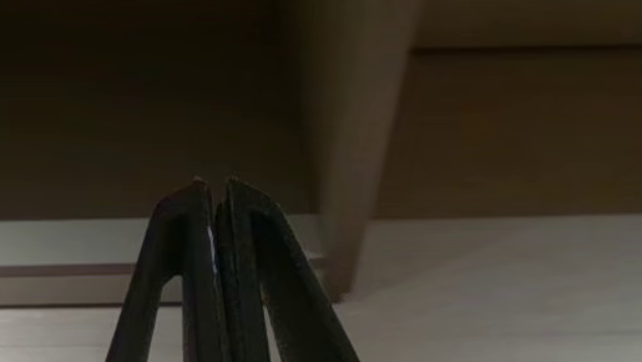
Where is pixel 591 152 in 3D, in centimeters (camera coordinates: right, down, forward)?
(36.6, -3.6, 124.4)

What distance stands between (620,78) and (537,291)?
48.3 cm

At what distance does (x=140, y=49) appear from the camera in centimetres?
117.7

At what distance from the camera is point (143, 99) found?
109.8cm

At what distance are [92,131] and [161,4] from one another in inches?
12.22

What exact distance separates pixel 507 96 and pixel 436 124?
0.448 ft

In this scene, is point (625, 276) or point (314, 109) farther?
point (625, 276)

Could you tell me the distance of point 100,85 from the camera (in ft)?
3.640

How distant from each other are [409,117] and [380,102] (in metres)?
0.450

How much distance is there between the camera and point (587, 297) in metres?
1.047

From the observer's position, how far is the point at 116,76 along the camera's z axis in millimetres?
1127

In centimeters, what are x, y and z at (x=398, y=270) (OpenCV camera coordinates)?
(9.0, 11.0, 103.9)

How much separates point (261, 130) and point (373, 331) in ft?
0.985

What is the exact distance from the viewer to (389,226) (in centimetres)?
108.9

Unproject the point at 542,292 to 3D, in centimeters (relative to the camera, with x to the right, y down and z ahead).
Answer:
(25.8, 13.5, 104.5)

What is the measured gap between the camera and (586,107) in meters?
1.319

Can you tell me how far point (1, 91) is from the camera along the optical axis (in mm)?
1075

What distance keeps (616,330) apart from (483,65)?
50.5 centimetres

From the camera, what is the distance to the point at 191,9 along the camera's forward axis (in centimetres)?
126.1
